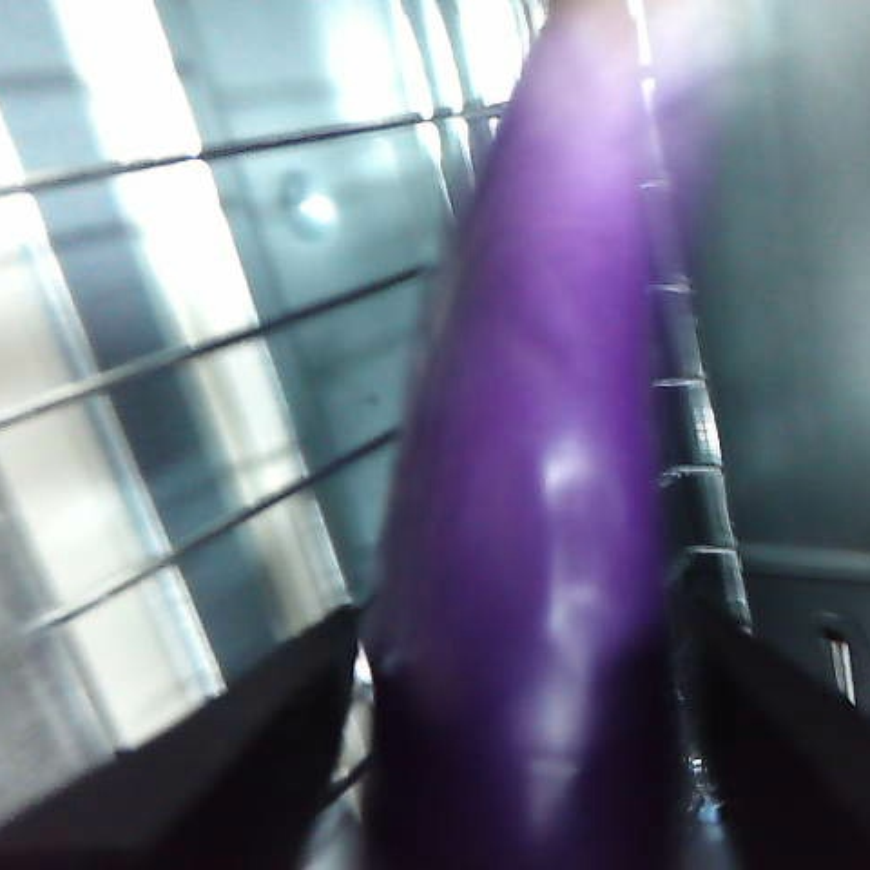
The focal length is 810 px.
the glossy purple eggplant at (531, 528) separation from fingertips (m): 0.036
